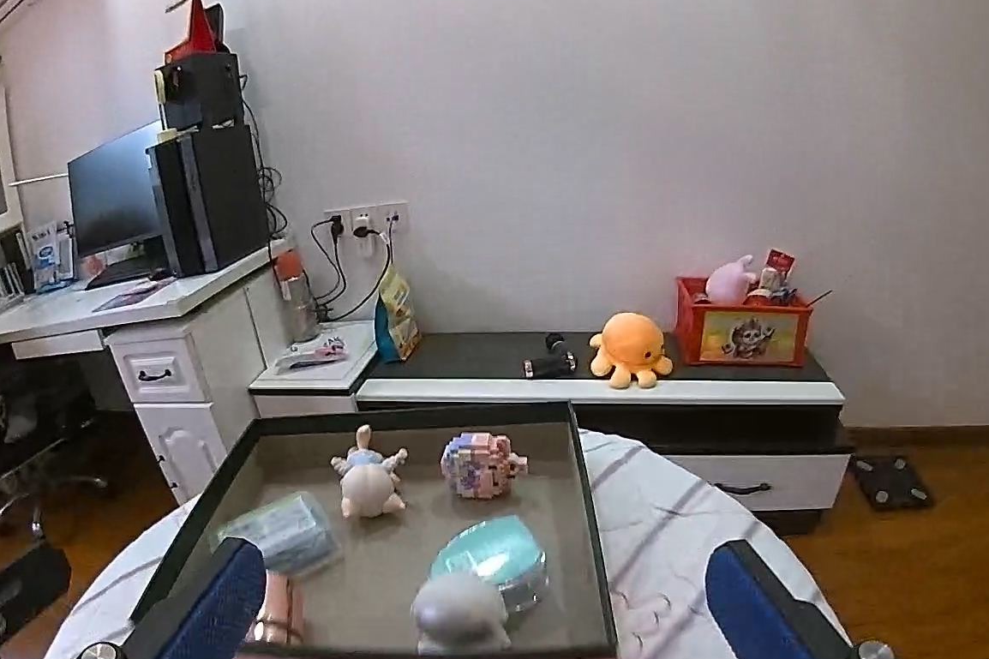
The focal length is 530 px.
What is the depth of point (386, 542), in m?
0.38
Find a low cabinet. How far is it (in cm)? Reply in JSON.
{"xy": [664, 392], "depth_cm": 113.4}
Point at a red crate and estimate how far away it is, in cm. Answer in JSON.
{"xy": [746, 323], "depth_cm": 116.3}
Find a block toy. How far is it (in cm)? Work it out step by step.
Position in the image: (480, 464)
Opposite edges: (440, 466), (527, 466)
Size in pixels = 527 - 440 = 87 px
Actual size ≈ 6.6 cm
Depth = focal length * actual size / size in pixels = 530 * 6.6 / 87 = 40.2 cm
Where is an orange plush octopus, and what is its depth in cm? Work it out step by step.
Position in the image: (630, 340)
Opposite edges: (594, 350), (666, 350)
Size in pixels = 666 - 594 = 72 px
Actual size ≈ 17.1 cm
Depth = focal length * actual size / size in pixels = 530 * 17.1 / 72 = 125.9 cm
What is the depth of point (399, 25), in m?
1.13
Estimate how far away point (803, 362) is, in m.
1.19
